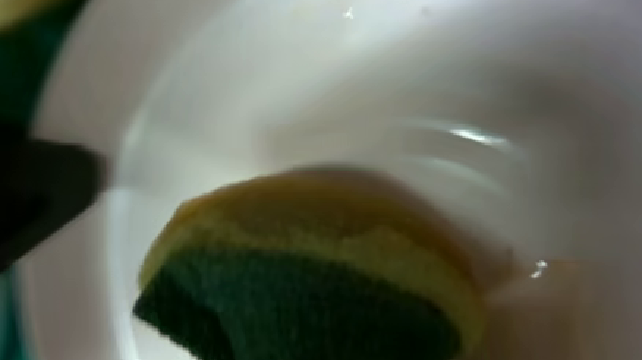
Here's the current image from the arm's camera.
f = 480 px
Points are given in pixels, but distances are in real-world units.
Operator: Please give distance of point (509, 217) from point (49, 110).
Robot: about 10.7 centimetres
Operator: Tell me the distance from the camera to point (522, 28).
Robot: about 8.1 centimetres
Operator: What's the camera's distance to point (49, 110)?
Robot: about 11.4 centimetres
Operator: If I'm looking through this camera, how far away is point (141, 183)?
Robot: about 12.2 centimetres
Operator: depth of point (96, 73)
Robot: about 11.3 centimetres
